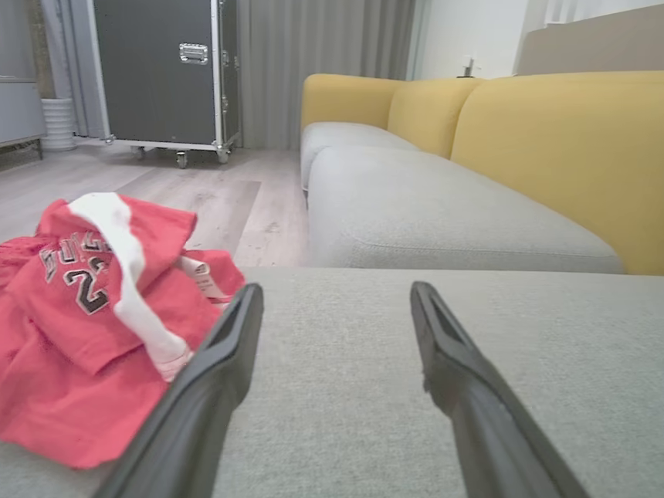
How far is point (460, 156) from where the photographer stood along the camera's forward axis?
154.1 centimetres

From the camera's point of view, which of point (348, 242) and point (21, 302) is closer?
point (21, 302)

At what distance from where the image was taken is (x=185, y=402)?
0.068 meters

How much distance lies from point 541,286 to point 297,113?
10.976 ft

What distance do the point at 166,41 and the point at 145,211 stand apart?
2.391m

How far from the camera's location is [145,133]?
240.1cm

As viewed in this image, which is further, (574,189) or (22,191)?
(22,191)

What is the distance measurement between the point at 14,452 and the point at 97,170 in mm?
2500

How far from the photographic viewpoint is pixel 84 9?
294.1 cm

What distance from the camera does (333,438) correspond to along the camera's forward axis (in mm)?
209

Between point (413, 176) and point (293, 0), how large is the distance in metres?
2.902

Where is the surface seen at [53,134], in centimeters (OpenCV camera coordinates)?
(-195.0, -80.3, 264.0)

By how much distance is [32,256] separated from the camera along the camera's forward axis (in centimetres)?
25.1

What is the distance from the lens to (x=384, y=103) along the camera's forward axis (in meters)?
2.662

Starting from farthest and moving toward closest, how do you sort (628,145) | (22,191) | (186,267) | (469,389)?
(22,191) → (628,145) → (186,267) → (469,389)

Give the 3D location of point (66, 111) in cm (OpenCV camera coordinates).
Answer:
(-187.5, -97.4, 267.1)

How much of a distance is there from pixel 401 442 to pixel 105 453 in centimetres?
15.5

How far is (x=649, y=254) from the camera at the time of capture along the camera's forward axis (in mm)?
689

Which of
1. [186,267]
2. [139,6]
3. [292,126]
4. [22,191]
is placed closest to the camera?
[186,267]

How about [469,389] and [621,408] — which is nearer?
[469,389]

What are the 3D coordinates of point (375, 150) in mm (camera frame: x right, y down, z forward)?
(159, -354, 1382)

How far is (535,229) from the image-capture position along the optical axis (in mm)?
701

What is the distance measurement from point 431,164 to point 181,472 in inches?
50.60
